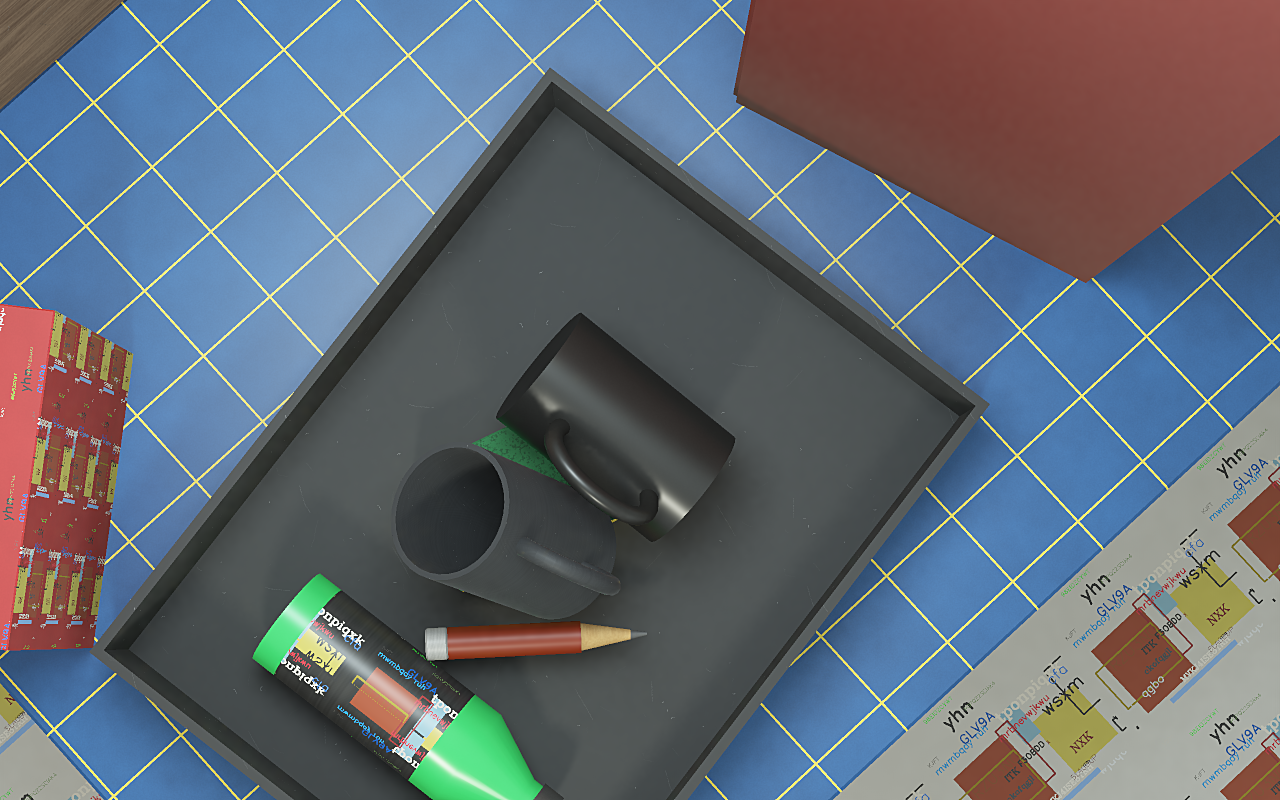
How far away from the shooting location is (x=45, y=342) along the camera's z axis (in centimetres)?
132.6

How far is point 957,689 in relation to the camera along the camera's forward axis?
2285mm

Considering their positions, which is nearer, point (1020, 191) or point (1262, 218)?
point (1020, 191)

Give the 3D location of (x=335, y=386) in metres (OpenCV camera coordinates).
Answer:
(-0.172, -0.008, 1.534)

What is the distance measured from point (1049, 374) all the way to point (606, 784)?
0.340m

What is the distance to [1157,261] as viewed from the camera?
154.5 centimetres

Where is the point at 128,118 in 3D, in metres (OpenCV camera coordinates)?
(-0.292, -0.160, 1.550)

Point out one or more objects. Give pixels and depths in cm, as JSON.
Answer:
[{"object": "mug", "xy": [530, 546], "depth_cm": 137.0}]

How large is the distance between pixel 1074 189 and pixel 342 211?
43.4cm

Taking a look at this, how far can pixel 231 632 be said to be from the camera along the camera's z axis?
1.522 m

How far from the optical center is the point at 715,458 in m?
1.439

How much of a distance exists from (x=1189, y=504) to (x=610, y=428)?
1000mm

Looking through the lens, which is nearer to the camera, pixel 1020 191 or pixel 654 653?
pixel 1020 191

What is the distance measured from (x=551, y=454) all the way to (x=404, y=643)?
15.6 cm

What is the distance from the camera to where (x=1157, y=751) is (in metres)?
2.281

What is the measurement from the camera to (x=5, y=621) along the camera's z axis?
4.314ft

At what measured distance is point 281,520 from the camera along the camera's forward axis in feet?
5.013
